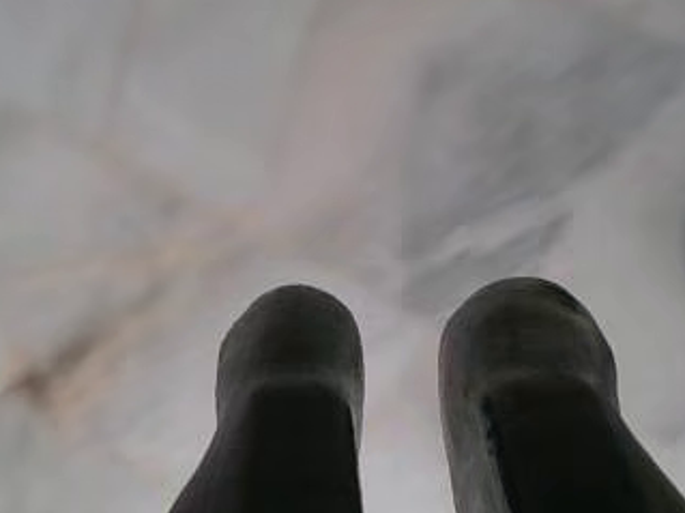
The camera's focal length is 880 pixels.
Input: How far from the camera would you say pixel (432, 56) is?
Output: About 599 mm from the camera.
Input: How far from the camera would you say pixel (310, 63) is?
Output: About 622 mm from the camera.
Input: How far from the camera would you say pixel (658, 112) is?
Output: About 564 mm from the camera.
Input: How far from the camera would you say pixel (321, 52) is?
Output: About 619 mm from the camera.
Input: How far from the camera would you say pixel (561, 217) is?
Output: About 587 mm from the camera.
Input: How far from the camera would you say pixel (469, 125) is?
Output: About 597 mm from the camera.
